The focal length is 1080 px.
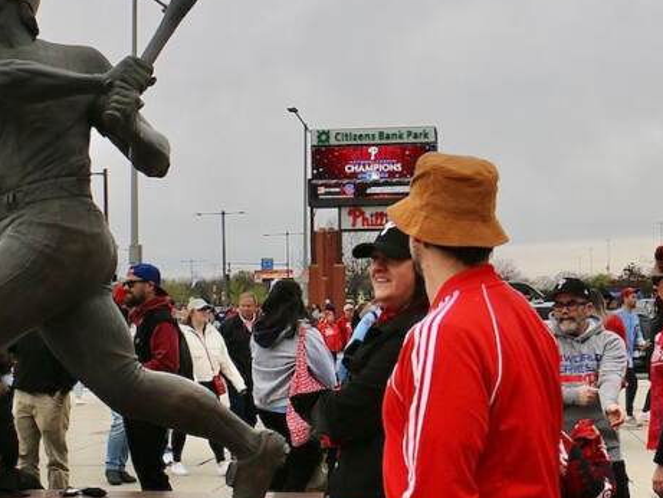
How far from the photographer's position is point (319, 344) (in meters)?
6.87

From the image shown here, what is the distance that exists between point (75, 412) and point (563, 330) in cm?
1312

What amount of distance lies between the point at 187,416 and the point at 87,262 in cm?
88

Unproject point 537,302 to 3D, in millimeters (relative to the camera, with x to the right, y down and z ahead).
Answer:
(5734, 1507, 29865)

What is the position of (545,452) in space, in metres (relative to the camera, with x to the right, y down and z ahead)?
(0.47, 0.45, 2.35)

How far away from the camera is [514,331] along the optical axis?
92.0 inches

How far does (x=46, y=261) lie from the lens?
476cm

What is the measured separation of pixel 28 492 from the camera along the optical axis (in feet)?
22.2

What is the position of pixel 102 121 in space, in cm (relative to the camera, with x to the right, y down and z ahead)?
(-101, -57, 488)

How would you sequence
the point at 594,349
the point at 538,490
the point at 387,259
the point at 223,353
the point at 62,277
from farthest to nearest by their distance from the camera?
the point at 223,353 → the point at 594,349 → the point at 62,277 → the point at 387,259 → the point at 538,490

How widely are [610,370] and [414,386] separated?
14.2 feet

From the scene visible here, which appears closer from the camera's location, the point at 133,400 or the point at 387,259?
the point at 387,259

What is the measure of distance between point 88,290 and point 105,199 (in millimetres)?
32919

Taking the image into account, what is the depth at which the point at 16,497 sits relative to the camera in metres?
6.54

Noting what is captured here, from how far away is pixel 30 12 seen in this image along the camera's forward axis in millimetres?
5167

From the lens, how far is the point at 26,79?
454 centimetres

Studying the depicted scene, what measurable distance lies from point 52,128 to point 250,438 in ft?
5.79

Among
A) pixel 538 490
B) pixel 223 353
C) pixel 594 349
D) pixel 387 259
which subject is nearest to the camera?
pixel 538 490

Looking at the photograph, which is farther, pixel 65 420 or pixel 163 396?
pixel 65 420

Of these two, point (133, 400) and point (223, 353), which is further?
point (223, 353)

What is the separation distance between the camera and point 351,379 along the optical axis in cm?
325

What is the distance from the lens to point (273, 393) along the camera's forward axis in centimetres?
814

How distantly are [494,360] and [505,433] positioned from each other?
0.54ft
